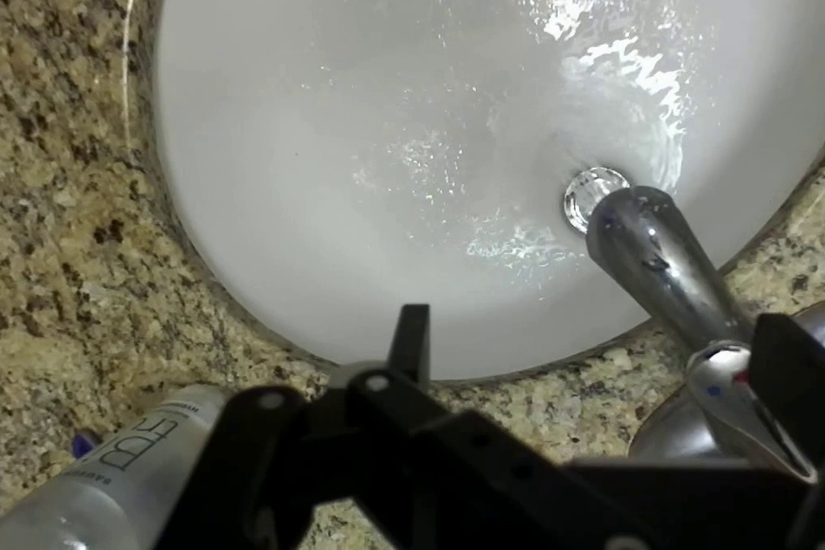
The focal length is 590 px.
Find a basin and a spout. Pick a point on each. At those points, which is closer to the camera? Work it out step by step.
Basin: pixel (275, 169), depth ≈ 37.4 cm
Spout: pixel (657, 249), depth ≈ 24.1 cm
Compare the depths: 24.1 < 37.4
Closer to the camera: spout
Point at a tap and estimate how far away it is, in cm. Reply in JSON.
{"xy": [697, 316], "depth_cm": 24.3}
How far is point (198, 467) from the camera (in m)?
0.090
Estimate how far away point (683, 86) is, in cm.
34.4
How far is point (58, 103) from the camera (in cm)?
33.0
